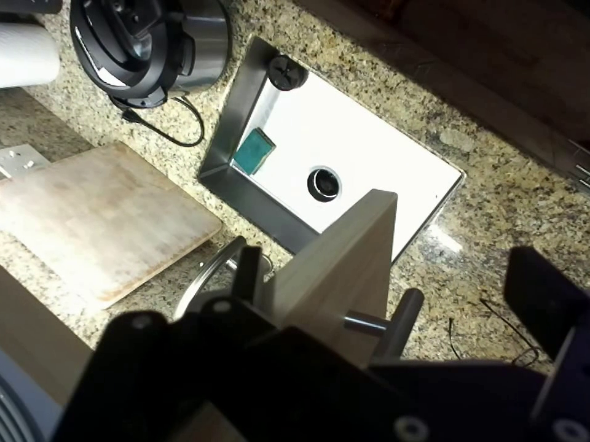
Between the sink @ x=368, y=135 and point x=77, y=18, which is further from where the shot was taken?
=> the sink @ x=368, y=135
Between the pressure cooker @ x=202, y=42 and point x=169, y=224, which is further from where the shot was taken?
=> point x=169, y=224
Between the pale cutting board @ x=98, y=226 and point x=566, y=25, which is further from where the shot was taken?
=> point x=566, y=25
